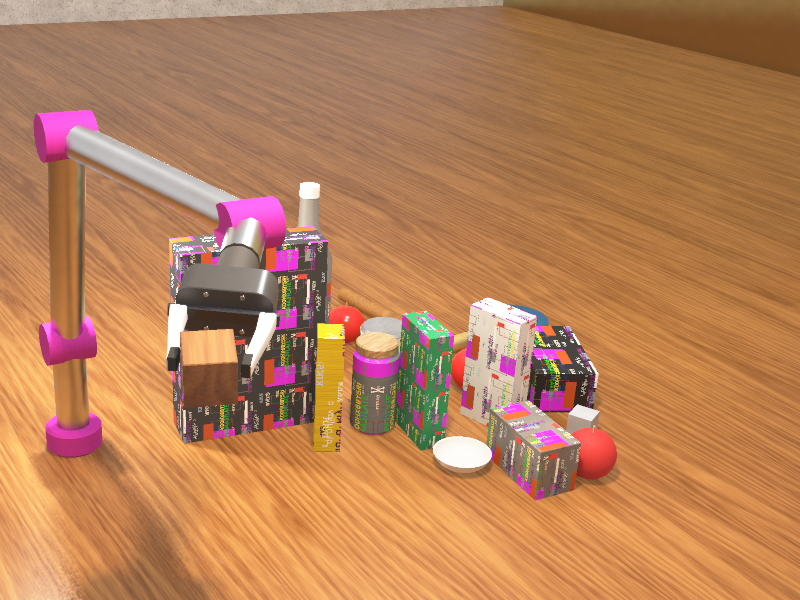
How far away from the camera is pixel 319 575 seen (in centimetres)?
122.8

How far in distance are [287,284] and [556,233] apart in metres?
1.07

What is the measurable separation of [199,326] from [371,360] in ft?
1.61

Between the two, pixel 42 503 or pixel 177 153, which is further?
pixel 177 153

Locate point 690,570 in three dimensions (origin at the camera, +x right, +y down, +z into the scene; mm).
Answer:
(350, 326, 1280)

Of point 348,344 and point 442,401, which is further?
point 348,344

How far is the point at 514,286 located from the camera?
81.55 inches

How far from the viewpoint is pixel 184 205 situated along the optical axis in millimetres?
1142

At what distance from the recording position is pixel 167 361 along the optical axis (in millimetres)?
932

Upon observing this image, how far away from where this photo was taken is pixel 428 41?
14.872 feet

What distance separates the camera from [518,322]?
147.6 cm

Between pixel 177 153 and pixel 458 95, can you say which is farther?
pixel 458 95

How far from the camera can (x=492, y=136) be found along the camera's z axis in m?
3.12

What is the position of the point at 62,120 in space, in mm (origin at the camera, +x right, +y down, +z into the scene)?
(-382, -203, 1203)

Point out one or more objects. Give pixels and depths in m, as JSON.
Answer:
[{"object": "box", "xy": [328, 387], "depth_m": 1.433}, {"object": "cube", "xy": [582, 418], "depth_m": 1.534}]

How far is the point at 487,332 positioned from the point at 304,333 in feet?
0.85

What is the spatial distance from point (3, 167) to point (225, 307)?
178.1cm

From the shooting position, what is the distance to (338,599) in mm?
1192
